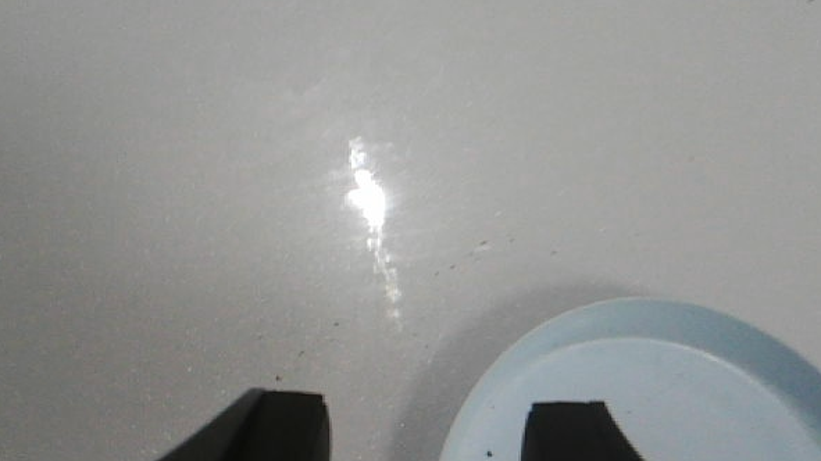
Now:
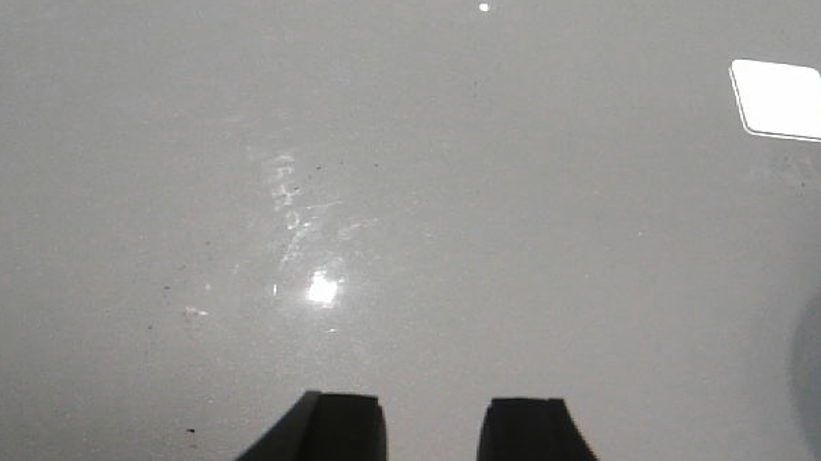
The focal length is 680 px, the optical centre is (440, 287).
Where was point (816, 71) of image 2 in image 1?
out of view
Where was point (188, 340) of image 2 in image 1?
out of view
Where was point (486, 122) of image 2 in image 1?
[692, 215]
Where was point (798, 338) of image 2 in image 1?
out of view
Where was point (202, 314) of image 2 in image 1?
hidden
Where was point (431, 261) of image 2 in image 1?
hidden
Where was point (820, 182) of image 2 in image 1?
out of view
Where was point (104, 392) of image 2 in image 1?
out of view
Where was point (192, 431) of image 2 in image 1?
out of view
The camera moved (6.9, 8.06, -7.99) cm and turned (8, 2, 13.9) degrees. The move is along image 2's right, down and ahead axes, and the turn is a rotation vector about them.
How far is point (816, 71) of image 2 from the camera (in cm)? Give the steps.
Match in image 1: out of view, so can't triangulate
Depth ≈ 45.2 cm
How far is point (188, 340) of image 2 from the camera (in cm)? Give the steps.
Match in image 1: out of view, so can't triangulate
Depth ≈ 30.1 cm
